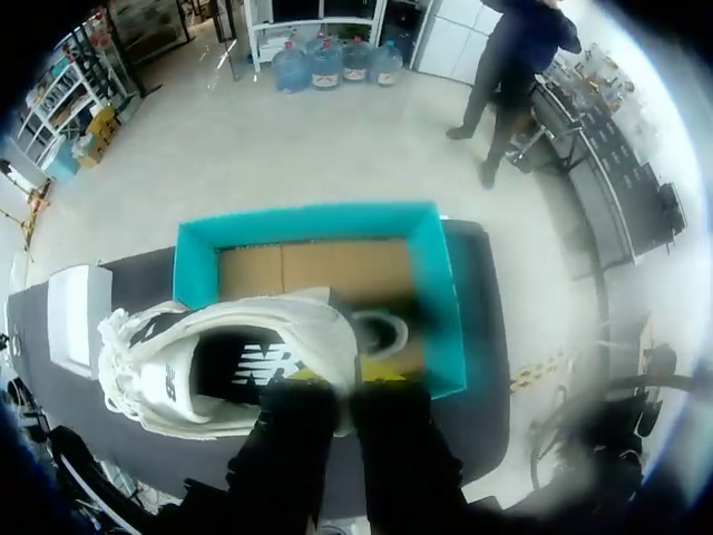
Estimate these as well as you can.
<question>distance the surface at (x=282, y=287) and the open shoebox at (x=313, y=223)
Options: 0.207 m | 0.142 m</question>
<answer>0.142 m</answer>
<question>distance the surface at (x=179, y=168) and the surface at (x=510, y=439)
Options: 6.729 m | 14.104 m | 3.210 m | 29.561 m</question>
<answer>3.210 m</answer>
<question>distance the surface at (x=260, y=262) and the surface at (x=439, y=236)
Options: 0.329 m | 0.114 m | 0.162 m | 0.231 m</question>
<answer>0.329 m</answer>
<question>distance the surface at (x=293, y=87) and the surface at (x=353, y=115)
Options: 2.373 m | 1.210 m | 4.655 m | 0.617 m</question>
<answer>0.617 m</answer>
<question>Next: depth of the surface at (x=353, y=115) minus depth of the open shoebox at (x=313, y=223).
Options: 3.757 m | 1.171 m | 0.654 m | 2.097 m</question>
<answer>1.171 m</answer>
